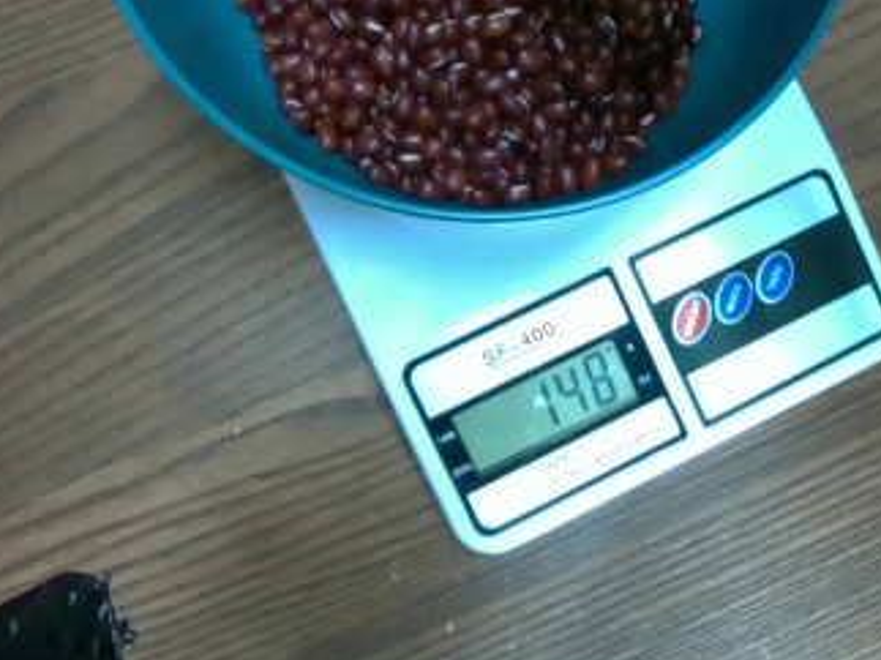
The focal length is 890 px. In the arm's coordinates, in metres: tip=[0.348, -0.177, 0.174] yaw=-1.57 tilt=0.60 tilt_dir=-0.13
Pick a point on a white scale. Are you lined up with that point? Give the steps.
White scale: pixel (767, 369)
Going straight down, the gripper lands at: (497, 506)
Offset right in the picture ≈ 0.081 m
Offset up in the picture ≈ 0.041 m
Picture right, in the arm's axes = (cos(yaw), sin(yaw)) = (cos(-1.57), sin(-1.57)) = (0.001, -1.000)
Picture up, in the arm's axes = (-sin(yaw), cos(yaw)) = (1.000, 0.001)
Move = offset right · picture right + offset up · picture up = 0.081 · (0.001, -1.000) + 0.041 · (1.000, 0.001) = (0.041, -0.081) m
New position = tip + move = (0.348, -0.177) + (0.041, -0.081) = (0.389, -0.258) m
Length of the move = √(0.041² + (-0.081)²) = 0.091 m
Lined up (within 0.02 m)? 0.091 ≥ 0.02, so no
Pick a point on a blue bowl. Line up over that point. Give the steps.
Blue bowl: pixel (170, 12)
Going straight down, the gripper lands at: (497, 506)
Offset right in the picture ≈ -0.077 m
Offset up in the picture ≈ 0.112 m
Picture right, in the arm's axes = (cos(yaw), sin(yaw)) = (cos(-1.57), sin(-1.57)) = (0.001, -1.000)
Picture up, in the arm's axes = (-sin(yaw), cos(yaw)) = (1.000, 0.001)
Move = offset right · picture right + offset up · picture up = -0.077 · (0.001, -1.000) + 0.112 · (1.000, 0.001) = (0.112, 0.077) m
New position = tip + move = (0.348, -0.177) + (0.112, 0.077) = (0.460, -0.100) m
Length of the move = √(0.112² + 0.077²) = 0.136 m
Lined up before moving (within 0.02 m)? 0.136 ≥ 0.02, so no
